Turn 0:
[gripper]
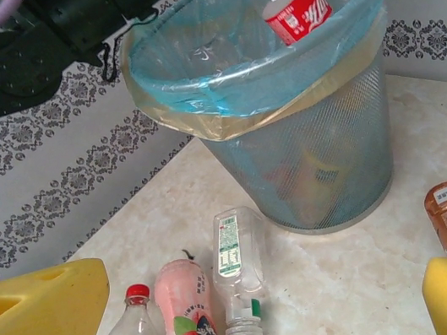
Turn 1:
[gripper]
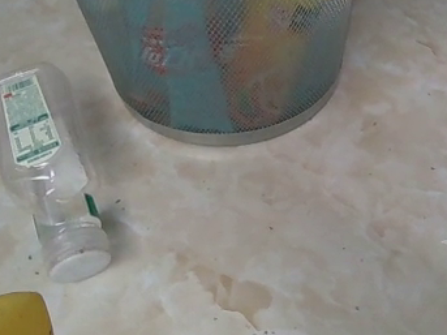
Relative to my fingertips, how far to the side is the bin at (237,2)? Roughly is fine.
left 0.04 m

